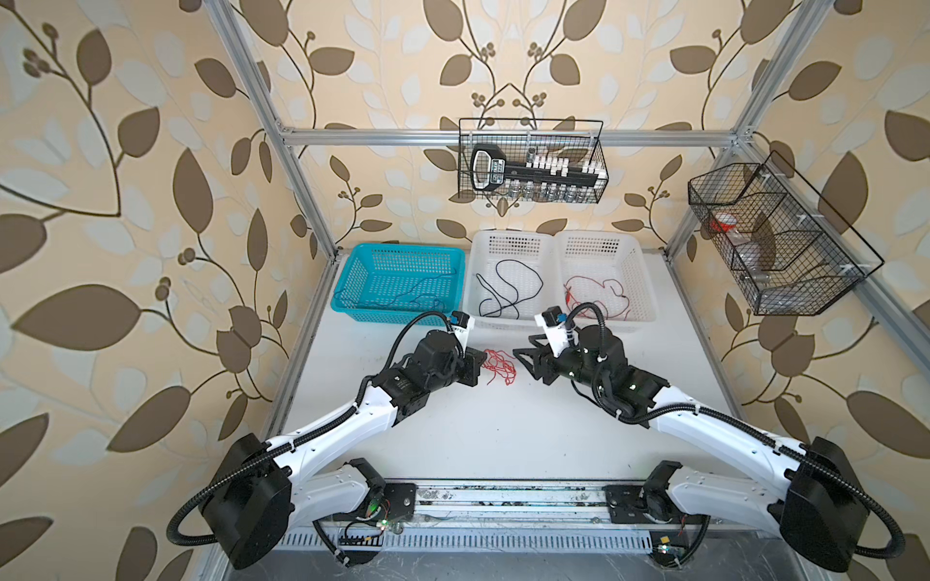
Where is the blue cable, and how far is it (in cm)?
(418, 296), 109.8 cm
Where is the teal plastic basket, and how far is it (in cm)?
(398, 284), 113.7 cm
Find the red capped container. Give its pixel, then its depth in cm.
(724, 222), 81.8 cm
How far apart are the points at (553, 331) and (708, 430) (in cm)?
27.7
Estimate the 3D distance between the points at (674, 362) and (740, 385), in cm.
18.1
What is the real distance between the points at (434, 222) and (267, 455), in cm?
85.8
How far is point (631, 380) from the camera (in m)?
0.601
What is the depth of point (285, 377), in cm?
98.8
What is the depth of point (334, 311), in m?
0.961
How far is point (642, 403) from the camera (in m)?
0.557
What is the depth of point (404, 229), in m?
1.189
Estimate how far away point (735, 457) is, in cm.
47.1
